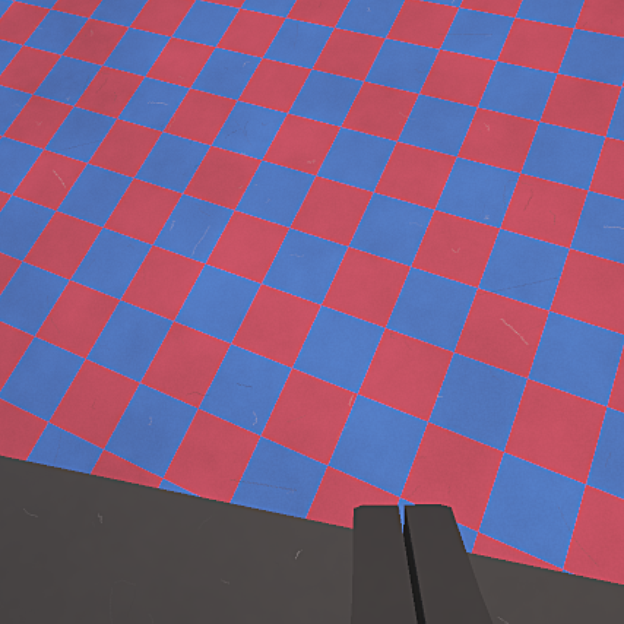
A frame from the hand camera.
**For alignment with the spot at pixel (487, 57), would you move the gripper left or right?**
Right

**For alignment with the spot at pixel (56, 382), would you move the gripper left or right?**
Left

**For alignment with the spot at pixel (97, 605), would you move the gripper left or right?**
Left

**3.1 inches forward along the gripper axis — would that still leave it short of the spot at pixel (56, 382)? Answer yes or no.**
Yes

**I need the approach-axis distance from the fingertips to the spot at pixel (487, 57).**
~11.0 inches

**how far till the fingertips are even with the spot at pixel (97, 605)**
~4.8 inches

